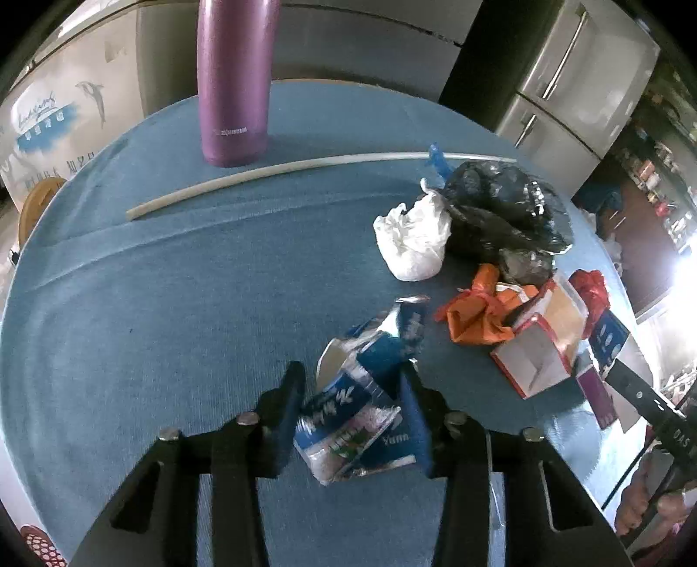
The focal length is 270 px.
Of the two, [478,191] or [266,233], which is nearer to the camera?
[478,191]

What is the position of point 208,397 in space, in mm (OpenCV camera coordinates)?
(-68, 48, 110)

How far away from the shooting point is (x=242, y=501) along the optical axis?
0.145 feet

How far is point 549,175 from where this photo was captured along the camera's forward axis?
26.68 inches

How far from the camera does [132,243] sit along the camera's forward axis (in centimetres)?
13.8

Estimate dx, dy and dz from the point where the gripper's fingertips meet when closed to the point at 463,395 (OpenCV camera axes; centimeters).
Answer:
(6.7, 2.2, 0.9)

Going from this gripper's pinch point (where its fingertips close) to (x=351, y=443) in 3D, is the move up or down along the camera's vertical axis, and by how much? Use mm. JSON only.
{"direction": "down", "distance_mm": 26}

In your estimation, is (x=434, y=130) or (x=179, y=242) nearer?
(x=179, y=242)

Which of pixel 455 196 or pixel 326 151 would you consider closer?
pixel 455 196

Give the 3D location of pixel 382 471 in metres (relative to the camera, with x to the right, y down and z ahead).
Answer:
(0.016, 0.084, 0.111)

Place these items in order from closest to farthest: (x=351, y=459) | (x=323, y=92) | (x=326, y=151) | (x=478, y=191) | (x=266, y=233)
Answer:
1. (x=351, y=459)
2. (x=478, y=191)
3. (x=266, y=233)
4. (x=326, y=151)
5. (x=323, y=92)

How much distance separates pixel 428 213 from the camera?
15.2cm

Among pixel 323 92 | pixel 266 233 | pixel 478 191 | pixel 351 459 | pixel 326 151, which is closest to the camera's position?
pixel 351 459

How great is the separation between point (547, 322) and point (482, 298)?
0.045 m

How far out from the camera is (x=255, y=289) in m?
0.144

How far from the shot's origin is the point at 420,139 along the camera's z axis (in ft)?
0.990

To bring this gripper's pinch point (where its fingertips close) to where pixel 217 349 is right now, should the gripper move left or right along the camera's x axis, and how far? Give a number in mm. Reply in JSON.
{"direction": "left", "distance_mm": 66}

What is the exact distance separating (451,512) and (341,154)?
0.887ft

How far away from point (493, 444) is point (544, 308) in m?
0.103

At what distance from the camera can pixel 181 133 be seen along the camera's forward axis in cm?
21.4

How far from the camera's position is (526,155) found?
0.622 m

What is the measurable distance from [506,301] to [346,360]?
0.112 metres

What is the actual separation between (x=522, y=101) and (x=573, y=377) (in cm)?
76.4

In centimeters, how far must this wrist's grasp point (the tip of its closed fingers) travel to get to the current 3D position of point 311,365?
1.8

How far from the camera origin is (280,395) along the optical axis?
0.296 ft

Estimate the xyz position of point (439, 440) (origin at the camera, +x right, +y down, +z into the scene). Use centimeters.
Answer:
(2.7, 4.2, 6.9)

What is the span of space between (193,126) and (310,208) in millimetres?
208
